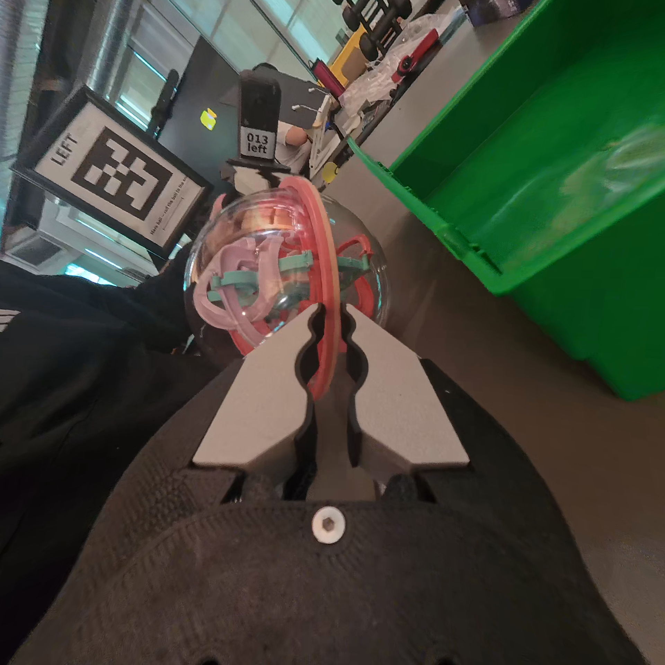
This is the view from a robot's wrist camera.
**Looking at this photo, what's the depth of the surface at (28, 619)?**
approx. 16.6 cm

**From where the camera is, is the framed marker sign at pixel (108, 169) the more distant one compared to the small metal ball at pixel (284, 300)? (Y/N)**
Y

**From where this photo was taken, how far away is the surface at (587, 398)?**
approx. 12.0 cm

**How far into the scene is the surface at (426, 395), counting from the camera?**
approx. 8.1 cm

